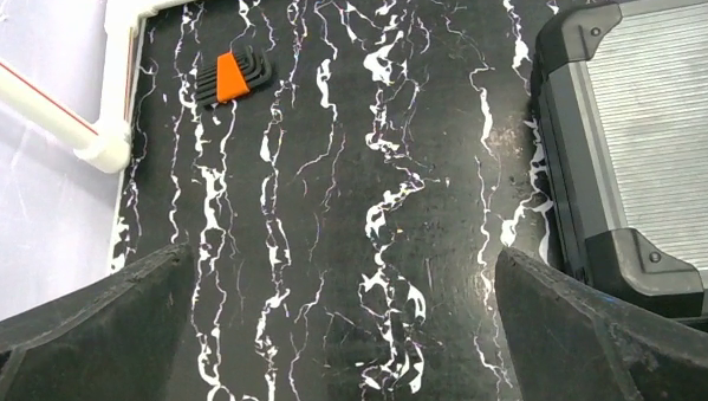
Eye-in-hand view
Work out how far the point at [27, 18] is from the camera's viewpoint. No need to be exact. About 0.44 m.
Work out how far the point at [497, 169] is from the camera's viewpoint. No need to be exact. About 0.41 m.
Work out how far the point at [368, 131] is from the camera's viewpoint. No need to be exact. About 0.45 m.
Work out how far the point at [262, 122] is from the camera's viewpoint. No need to be exact. About 0.48 m.
Work out how far the point at [270, 36] is from the camera's viewpoint. No need to be exact. About 0.51 m.
